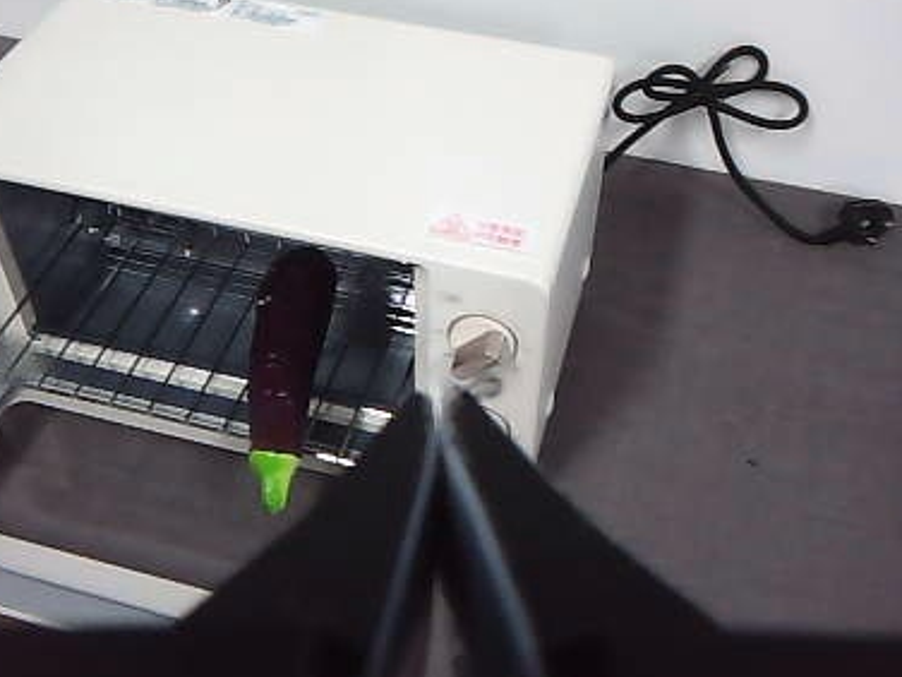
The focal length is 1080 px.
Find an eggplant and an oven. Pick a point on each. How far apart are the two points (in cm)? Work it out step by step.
Eggplant: at (291, 332), depth ≈ 61.4 cm
Oven: at (308, 94), depth ≈ 64.1 cm
Gap across the image ≈ 13.8 cm
Depth gap = 64.1 - 61.4 = 2.7 cm
Straight-line distance = √(gap across the image² + depth gap²) = √(13.8² + 2.7²) = 14.1 cm
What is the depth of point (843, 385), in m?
0.751
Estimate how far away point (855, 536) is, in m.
0.662
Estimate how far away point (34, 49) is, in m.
0.671
